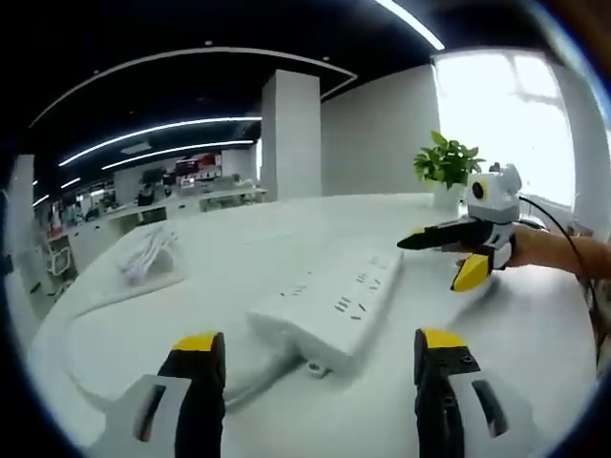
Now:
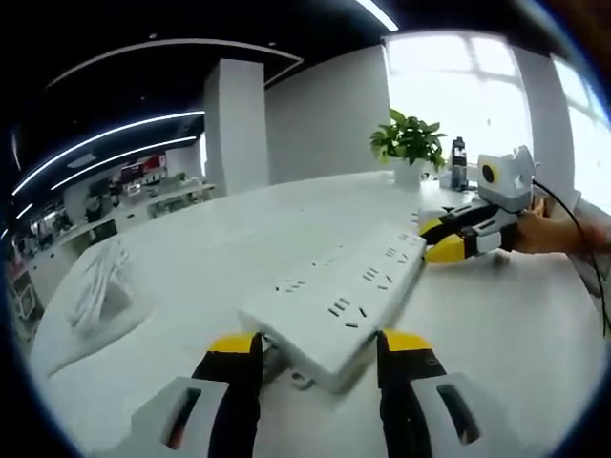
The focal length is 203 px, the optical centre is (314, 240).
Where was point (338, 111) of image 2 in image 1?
[391, 129]
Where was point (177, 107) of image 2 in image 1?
[234, 111]
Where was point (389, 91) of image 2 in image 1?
[439, 111]
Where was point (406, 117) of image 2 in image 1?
[447, 141]
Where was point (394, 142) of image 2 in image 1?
[436, 165]
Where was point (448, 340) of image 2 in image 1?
[399, 337]
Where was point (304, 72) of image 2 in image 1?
[358, 89]
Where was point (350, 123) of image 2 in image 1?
[402, 142]
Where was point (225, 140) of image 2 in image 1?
[280, 148]
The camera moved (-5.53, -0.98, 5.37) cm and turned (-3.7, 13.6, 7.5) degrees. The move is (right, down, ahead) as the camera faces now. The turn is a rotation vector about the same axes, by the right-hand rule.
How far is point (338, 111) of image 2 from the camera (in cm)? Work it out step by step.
Match in image 1: (391, 129)
Lens distortion: too large to triangulate
Depth ≈ 236.0 cm
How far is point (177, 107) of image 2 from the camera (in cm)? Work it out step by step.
Match in image 1: (234, 111)
Lens distortion: too large to triangulate
Depth ≈ 274.6 cm
